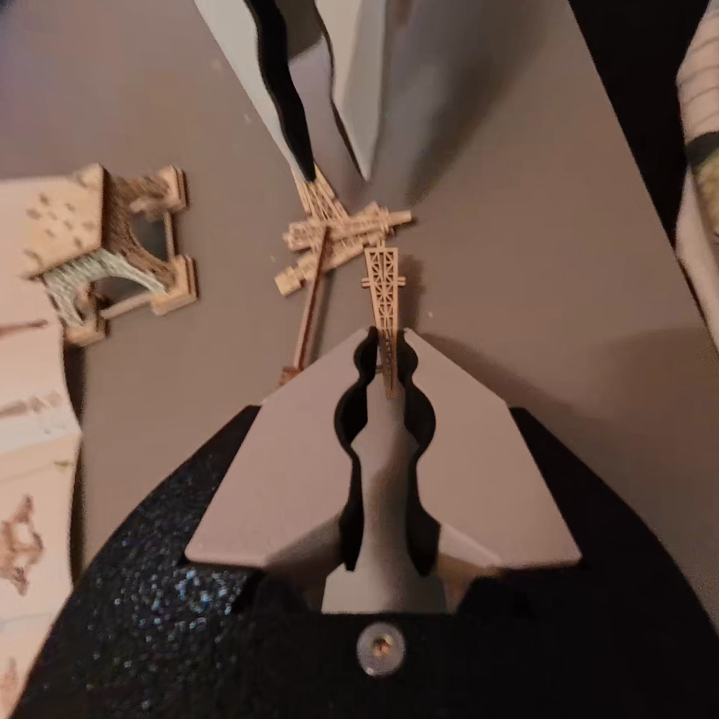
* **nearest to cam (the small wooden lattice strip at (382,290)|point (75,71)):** The small wooden lattice strip at (382,290)
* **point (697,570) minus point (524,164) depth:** -56 millimetres
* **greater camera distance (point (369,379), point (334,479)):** Point (369,379)
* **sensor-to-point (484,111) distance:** 181 millimetres
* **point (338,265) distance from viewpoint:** 186 millimetres
